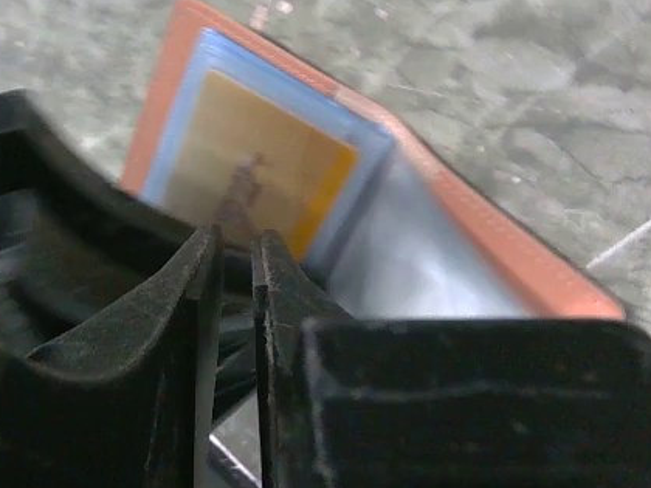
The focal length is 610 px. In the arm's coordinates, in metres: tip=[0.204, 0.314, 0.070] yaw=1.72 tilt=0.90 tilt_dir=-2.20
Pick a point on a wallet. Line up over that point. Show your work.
Wallet: pixel (498, 240)
Going straight down, the gripper lands at: (380, 177)
Gap right in the picture ≈ 0.039 m
Gap up in the picture ≈ -0.010 m
Picture right, in the arm's axes = (cos(yaw), sin(yaw)) = (cos(1.72), sin(1.72)) = (-0.149, 0.989)
Picture up, in the arm's axes = (-sin(yaw), cos(yaw)) = (-0.989, -0.149)
Move = gap right * picture right + gap up * picture up = 0.039 * (-0.149, 0.989) + (-0.010) * (-0.989, -0.149) = (0.004, 0.040) m
Goal = tip + move = (0.204, 0.314) + (0.004, 0.040) = (0.208, 0.354) m
Length of the move = sqrt(0.004^2 + 0.040^2) = 0.040 m
Lined up to begin with (within 0.02 m)? 0.040 >= 0.02, so no
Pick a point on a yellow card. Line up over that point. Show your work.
Yellow card: pixel (258, 163)
Going straight down, the gripper lands at: (380, 177)
Gap right in the picture ≈ -0.050 m
Gap up in the picture ≈ -0.006 m (as if seen from straight overhead; perspective puts the point's pixel above the landing spot)
Picture right, in the arm's axes = (cos(yaw), sin(yaw)) = (cos(1.72), sin(1.72)) = (-0.149, 0.989)
Picture up, in the arm's axes = (-sin(yaw), cos(yaw)) = (-0.989, -0.149)
Move = gap right * picture right + gap up * picture up = -0.050 * (-0.149, 0.989) + (-0.006) * (-0.989, -0.149) = (0.013, -0.049) m
Goal = tip + move = (0.204, 0.314) + (0.013, -0.049) = (0.217, 0.265) m
Length of the move = sqrt(0.013^2 + (-0.049)^2) = 0.051 m
Lined up to begin with (within 0.02 m)? 0.051 >= 0.02, so no
